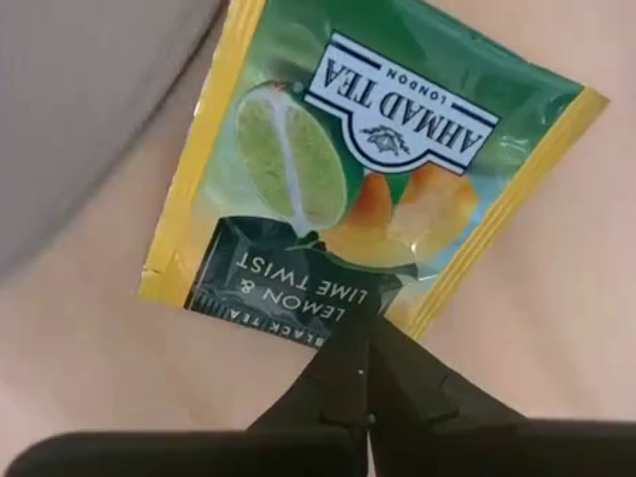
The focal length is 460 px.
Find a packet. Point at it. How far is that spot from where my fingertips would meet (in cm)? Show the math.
Where the fingertips would meet: at (365, 336), depth ~ 10.9 cm
Packet: at (383, 129), depth ~ 7.5 cm
Forward = object depth - fingertip depth = 7.5 - 10.9 = -3.4 cm
Right of the fingertips ~ 0.0 cm
Down from the fingertips ~ -3.9 cm
Straight-line distance = sqrt(forward**2 + right**2 + down**2) = sqrt((-3.4)**2 + 0.0**2 + (-3.9)**2) = 5.2 cm
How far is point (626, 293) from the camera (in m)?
0.096
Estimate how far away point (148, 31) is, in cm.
6.9
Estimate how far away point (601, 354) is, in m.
0.104
